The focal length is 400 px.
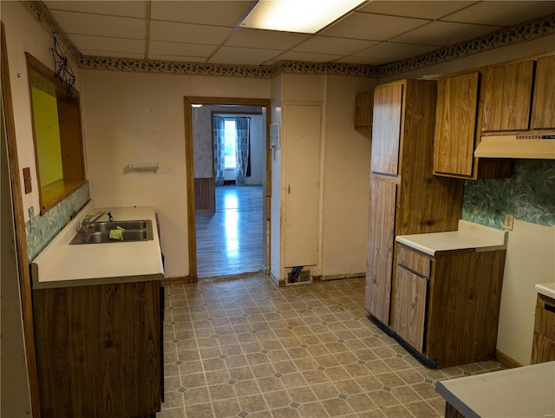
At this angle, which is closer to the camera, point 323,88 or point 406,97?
point 406,97

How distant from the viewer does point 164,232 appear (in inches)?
177

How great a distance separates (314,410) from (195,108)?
7.22 meters

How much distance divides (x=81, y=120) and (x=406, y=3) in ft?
10.5

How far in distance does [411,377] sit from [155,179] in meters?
3.14

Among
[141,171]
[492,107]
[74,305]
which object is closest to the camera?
[74,305]

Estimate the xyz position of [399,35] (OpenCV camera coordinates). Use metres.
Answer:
(0.93, -1.32, 3.06)

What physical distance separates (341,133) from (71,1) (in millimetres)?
2900

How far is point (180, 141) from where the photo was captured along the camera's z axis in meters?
4.41

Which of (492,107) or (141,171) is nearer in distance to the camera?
(492,107)

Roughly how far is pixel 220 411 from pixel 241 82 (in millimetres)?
3372

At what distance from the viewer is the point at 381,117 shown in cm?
338

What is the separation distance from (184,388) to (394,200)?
82.1 inches

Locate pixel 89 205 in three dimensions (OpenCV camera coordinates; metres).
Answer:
(-1.83, -0.03, 3.92)

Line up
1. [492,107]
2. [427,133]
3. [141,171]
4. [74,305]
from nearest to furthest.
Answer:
[74,305]
[492,107]
[427,133]
[141,171]

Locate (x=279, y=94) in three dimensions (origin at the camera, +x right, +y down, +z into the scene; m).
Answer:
(0.02, -1.23, 4.30)

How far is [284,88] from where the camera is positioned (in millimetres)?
4246

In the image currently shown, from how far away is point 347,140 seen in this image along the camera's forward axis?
14.9 feet

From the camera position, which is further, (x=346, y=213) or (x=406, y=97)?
(x=346, y=213)

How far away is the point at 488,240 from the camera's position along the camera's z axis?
3.03 metres

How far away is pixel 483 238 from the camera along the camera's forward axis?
3088 mm

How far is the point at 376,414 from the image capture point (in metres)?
2.43

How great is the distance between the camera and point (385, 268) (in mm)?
3420
